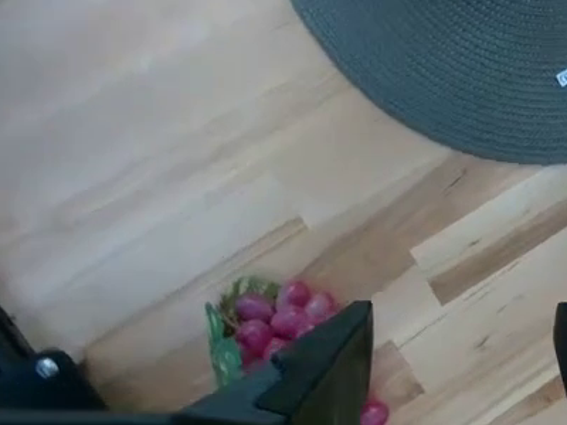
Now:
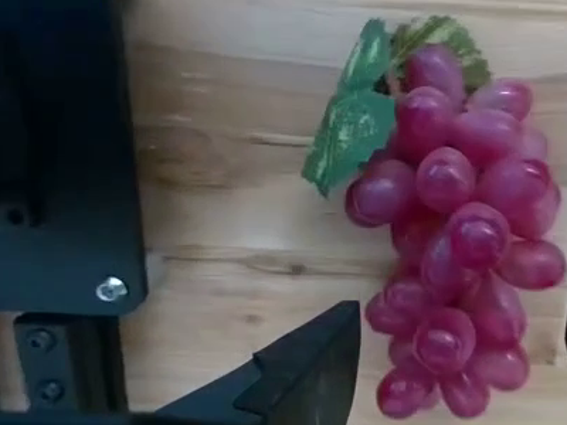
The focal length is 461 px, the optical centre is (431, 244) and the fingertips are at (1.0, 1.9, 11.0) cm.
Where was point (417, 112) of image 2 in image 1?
[249, 336]
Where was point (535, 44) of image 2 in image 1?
[292, 255]
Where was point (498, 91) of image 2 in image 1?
[288, 290]
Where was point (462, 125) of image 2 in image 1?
[275, 323]
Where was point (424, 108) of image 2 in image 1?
[251, 332]
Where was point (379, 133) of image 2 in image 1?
[236, 360]
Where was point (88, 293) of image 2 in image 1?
out of view
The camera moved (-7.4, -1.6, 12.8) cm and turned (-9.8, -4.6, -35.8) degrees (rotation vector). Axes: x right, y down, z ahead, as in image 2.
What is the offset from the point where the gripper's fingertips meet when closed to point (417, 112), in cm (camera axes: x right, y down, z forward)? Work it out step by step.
Same point in image 1: (249, 336)
Lens distortion: small
With the camera's turn undone = (249, 336) rotated by (9.8, 4.6, 35.8) degrees = (293, 151)
Parallax in x = 293 - 417 = -124 px
Pixels from centre = 293 - 431 = -138 px
Depth = (focal length × move right - pixels from centre × move ahead) / parallax = (461 × (-7.4) - (-138) × 12.8) / (-124) = (-3411.4 - (-1766.4)) / (-124) = -1645 / (-124) = 13.3 cm
Right of the camera = (x - centre x) × depth / focal length = (417 - 431) × 13.3 / 461 = -0.4 cm
Down from the camera = (y - centre y) × depth / focal length = (112 - 244) × 13.3 / 461 = -3.8 cm
Offset = (right, down, depth) - fingertips = (-0.4, -3.8, 13.3) - (1.0, 1.9, 11.0) = (-1.4, -5.7, 2.3) cm
Between the fingers? no
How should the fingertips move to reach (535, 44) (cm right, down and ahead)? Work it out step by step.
Same point in image 1: (292, 255)
Lens distortion: small
With the camera's turn undone = (292, 255) rotated by (9.8, 4.6, 35.8) degrees = (370, 108)
Parallax in x = 370 - 535 = -165 px
Pixels from centre = 370 - 431 = -61 px
Depth = (focal length × move right - pixels from centre × move ahead) / parallax = (461 × (-7.4) - (-61) × 12.8) / (-165) = (-3411.4 - (-780.8)) / (-165) = -2630.6 / (-165) = 15.9 cm
Right of the camera = (x - centre x) × depth / focal length = (535 - 431) × 15.9 / 461 = 3.6 cm
Down from the camera = (y - centre y) × depth / focal length = (44 - 244) × 15.9 / 461 = -6.9 cm
Offset = (right, down, depth) - fingertips = (3.6, -6.9, 15.9) - (1.0, 1.9, 11.0) = (2.6, -8.8, 4.9) cm
Between the fingers? no
